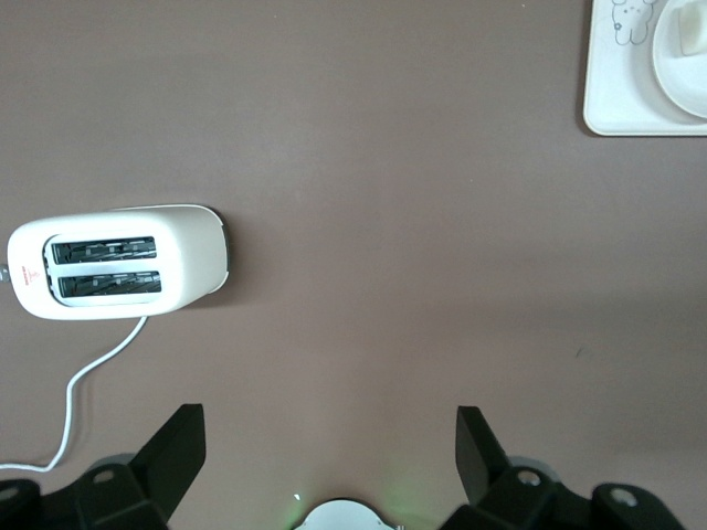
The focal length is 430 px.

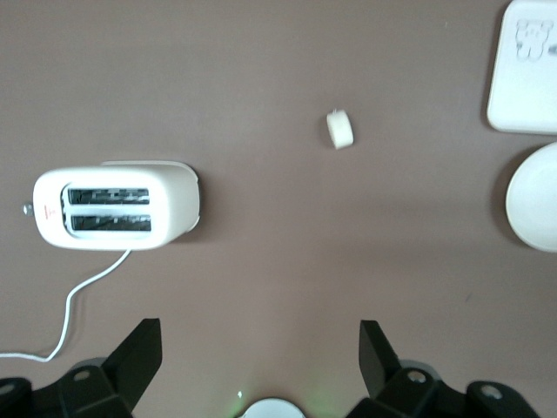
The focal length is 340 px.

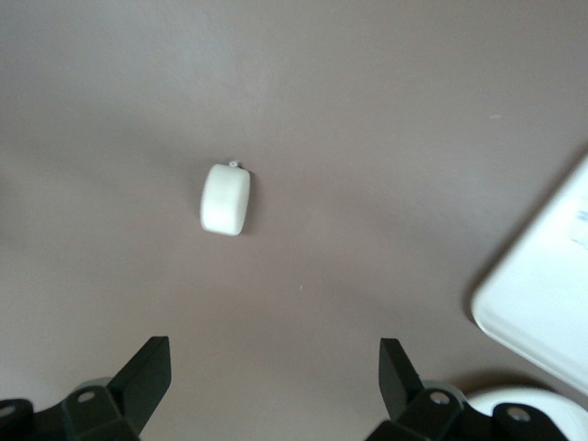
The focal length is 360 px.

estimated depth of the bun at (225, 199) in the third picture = 12.2 in.
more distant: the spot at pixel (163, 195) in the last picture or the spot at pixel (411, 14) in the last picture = The spot at pixel (163, 195) in the last picture.
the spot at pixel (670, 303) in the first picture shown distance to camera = 25.2 in.
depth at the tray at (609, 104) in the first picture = 23.4 in.
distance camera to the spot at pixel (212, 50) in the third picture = 12.3 in.
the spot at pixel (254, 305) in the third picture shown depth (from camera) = 14.7 in.
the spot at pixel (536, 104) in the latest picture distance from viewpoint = 12.4 in.
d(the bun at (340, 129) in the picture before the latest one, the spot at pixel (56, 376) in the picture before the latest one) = 31.6 in.
